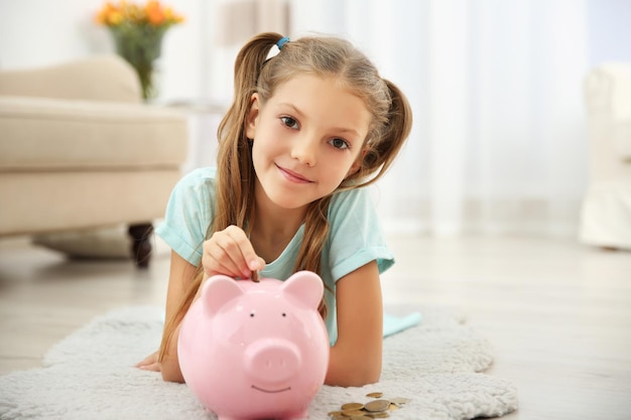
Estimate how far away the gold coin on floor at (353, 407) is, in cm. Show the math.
Opposite edges: (341, 406), (363, 406)
Real size ≈ 2.8 cm
Apparent size = 363 - 341 = 22 px
Focal length ≈ 760 px
Distance = focal length · real size / apparent size = 760 · 2.8 / 22 = 96.7 cm
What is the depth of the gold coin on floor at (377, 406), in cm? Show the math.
Opposite edges: (364, 406), (390, 404)
Real size ≈ 3.3 cm
Apparent size = √((390 - 364)² + (406 - 404)²) = 26 px
Distance = focal length · real size / apparent size = 760 · 3.3 / 26 = 96.5 cm
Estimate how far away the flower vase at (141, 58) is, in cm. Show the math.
Opposite edges: (144, 24), (144, 99)
Real size ≈ 33.1 cm
Apparent size = 99 - 24 = 75 px
Distance = focal length · real size / apparent size = 760 · 33.1 / 75 = 335.4 cm
